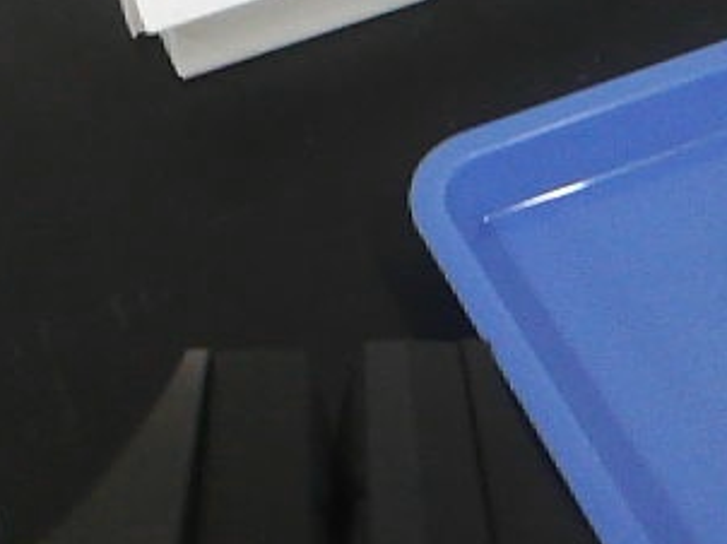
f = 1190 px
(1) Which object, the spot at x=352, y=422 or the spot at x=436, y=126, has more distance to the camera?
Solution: the spot at x=436, y=126
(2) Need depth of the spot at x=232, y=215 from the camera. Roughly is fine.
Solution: ~489 mm
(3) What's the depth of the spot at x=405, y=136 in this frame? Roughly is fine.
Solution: ~510 mm
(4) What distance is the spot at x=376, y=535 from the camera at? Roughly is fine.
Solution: ~88 mm
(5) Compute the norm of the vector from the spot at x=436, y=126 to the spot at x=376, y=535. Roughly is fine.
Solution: ~432 mm
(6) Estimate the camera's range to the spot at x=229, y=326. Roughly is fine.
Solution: ~457 mm
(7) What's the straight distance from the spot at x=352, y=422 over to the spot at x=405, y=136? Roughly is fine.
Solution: ~413 mm
